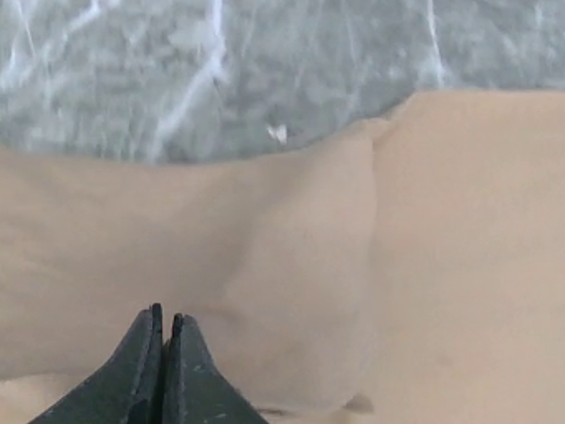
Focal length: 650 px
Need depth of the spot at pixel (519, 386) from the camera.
Roughly 34.5 centimetres

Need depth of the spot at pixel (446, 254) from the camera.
Roughly 33.1 centimetres

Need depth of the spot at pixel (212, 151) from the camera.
Roughly 28.7 centimetres

